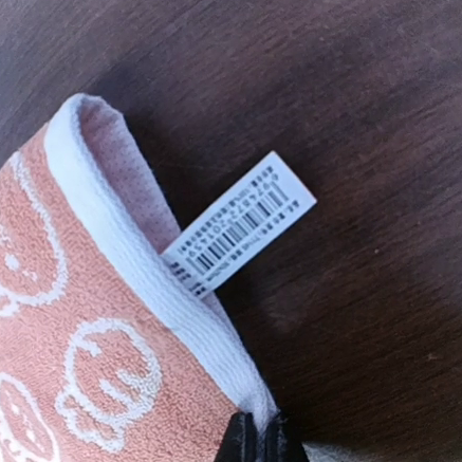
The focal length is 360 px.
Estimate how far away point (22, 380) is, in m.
0.114
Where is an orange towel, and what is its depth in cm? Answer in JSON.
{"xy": [73, 370], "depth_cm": 10.2}
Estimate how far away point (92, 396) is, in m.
0.101
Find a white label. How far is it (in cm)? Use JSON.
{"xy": [268, 200], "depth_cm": 8.1}
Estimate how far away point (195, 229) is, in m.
0.081
